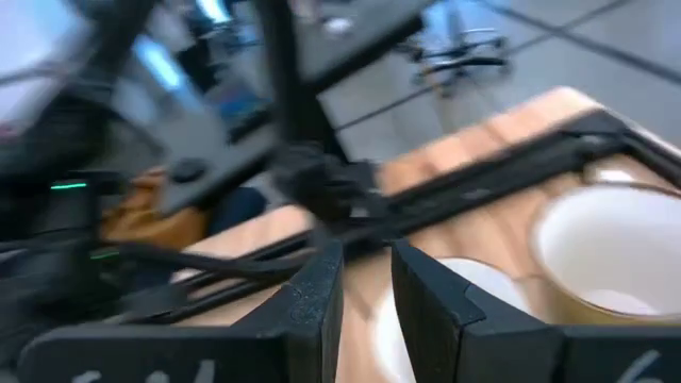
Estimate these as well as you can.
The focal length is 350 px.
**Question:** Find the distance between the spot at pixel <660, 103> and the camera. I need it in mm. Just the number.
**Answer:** 1461

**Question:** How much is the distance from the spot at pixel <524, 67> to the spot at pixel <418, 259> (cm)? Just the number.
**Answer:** 242.3

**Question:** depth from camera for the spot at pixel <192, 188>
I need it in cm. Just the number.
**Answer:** 76.7

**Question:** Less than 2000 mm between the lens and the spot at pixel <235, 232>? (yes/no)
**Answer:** Yes.

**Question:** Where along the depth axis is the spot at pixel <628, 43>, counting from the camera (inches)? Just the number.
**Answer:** 73.9

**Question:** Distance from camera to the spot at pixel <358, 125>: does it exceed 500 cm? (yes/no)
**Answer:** No.

